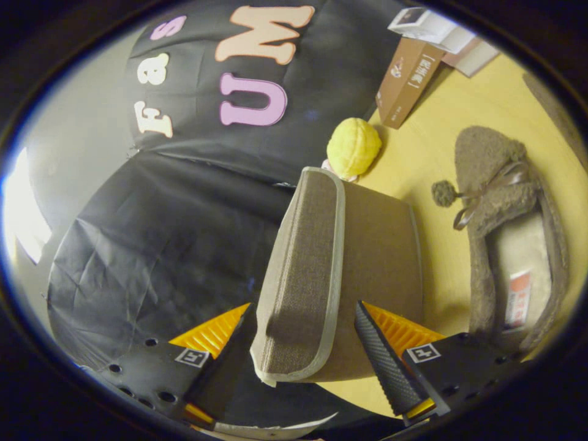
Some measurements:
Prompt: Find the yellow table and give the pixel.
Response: (x=432, y=159)

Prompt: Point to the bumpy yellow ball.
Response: (x=353, y=147)

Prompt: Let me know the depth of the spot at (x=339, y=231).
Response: 18.4 centimeters.

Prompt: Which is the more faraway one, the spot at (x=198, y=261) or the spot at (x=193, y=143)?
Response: The spot at (x=193, y=143).

